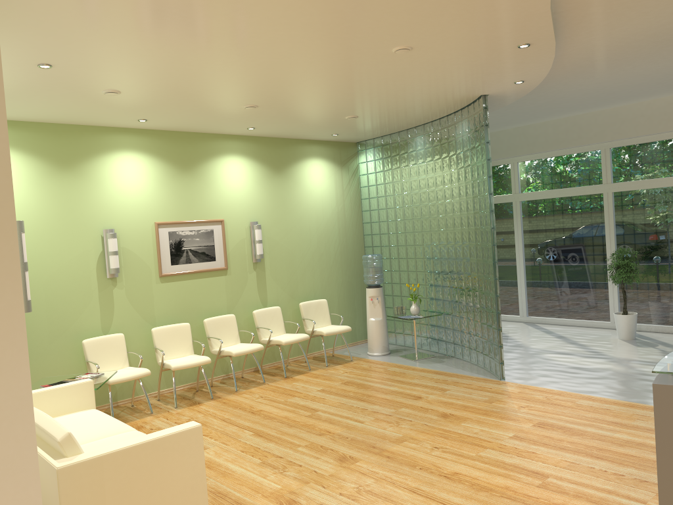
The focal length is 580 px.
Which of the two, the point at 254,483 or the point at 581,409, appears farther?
the point at 581,409

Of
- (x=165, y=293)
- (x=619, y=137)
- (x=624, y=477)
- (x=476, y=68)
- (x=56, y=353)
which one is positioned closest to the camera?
(x=624, y=477)

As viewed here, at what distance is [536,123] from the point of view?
395 inches

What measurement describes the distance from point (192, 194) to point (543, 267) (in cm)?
621

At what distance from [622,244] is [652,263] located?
0.53m

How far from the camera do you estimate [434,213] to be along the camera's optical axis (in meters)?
8.38

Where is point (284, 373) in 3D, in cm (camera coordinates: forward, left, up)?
(778, 69, -161)

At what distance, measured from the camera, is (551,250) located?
33.3 feet

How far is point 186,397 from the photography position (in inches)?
281

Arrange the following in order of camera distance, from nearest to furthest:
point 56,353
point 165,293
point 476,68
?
point 476,68 → point 56,353 → point 165,293

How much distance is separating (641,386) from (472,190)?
116 inches

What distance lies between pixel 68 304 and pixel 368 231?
189 inches

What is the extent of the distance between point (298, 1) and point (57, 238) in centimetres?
438

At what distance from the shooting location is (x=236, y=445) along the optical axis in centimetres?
536

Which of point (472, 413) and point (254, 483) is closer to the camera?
point (254, 483)

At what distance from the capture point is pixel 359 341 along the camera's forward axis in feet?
31.8

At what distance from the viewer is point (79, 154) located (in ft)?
22.2

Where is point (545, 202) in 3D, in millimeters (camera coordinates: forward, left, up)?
(10161, -3638, 877)

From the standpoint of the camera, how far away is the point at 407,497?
409 centimetres

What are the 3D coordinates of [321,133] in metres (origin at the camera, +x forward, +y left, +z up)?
(8.56, 0.22, 1.75)

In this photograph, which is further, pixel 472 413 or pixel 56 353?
pixel 56 353

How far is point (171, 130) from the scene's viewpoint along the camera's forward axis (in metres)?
7.53

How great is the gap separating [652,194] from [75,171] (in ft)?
26.6
